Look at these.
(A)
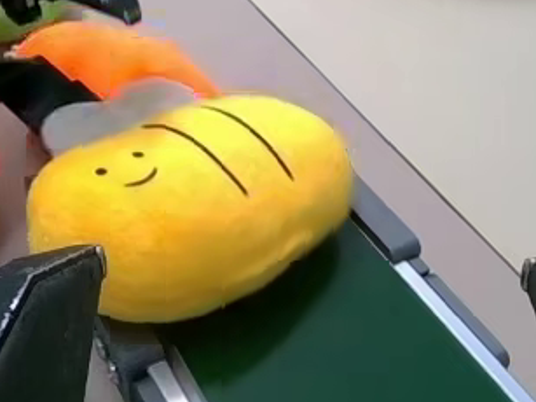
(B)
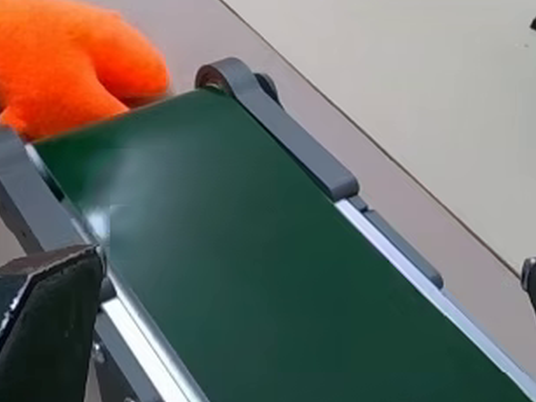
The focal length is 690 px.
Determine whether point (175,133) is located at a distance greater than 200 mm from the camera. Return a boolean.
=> True
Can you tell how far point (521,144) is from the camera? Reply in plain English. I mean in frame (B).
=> About 404 mm.
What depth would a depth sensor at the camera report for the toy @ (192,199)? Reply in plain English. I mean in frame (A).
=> Depth: 203 mm.
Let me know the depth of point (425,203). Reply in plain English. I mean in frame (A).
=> Around 368 mm.
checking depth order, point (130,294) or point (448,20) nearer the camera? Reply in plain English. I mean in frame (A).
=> Point (130,294) is nearer.
